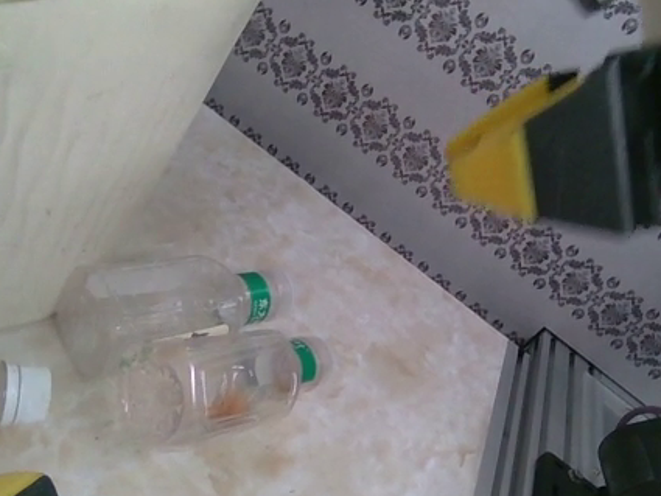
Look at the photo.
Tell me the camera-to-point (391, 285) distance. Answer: around 62.8 centimetres
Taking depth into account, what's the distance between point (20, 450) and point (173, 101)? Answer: around 20.1 centimetres
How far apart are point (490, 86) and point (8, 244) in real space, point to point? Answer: around 50.1 centimetres
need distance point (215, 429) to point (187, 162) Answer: around 29.6 centimetres
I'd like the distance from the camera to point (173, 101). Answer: around 31.1 centimetres
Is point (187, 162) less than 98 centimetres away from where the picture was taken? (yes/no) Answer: yes
